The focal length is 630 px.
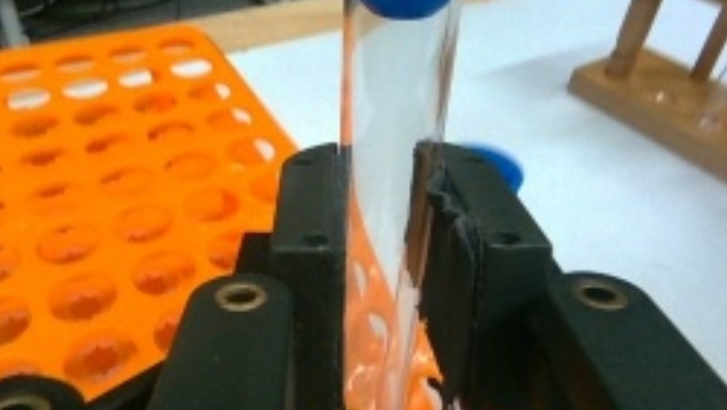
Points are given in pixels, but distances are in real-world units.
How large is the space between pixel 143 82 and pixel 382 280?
210mm

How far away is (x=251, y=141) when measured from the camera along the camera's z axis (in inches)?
9.18

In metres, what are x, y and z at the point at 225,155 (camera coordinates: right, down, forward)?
(-0.050, -0.018, 0.223)

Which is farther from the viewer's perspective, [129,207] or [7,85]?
[7,85]

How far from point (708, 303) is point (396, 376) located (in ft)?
0.67

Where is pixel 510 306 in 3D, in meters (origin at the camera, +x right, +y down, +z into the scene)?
(0.016, 0.011, 0.071)

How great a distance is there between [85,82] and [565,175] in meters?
0.23

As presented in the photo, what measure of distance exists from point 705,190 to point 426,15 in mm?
298

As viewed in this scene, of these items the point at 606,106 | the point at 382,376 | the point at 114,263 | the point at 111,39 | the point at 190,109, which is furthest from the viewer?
the point at 606,106

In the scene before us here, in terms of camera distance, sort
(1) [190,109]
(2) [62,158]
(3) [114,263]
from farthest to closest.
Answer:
1. (1) [190,109]
2. (2) [62,158]
3. (3) [114,263]

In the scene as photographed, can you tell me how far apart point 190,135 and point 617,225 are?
0.19 meters

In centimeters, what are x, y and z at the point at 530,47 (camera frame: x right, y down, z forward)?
(11.0, -10.5, 42.2)

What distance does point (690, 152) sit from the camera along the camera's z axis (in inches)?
13.10

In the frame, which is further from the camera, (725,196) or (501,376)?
(725,196)

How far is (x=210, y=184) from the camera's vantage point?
0.691 ft

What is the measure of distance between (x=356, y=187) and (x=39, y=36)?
1.84 meters

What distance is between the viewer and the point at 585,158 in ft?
1.08

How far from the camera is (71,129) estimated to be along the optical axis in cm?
22.6

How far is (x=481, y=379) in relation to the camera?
0.234 feet

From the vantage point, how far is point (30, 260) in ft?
0.58

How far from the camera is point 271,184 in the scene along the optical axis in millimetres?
218

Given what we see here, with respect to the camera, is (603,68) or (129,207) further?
(603,68)

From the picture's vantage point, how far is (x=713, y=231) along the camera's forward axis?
0.964 ft
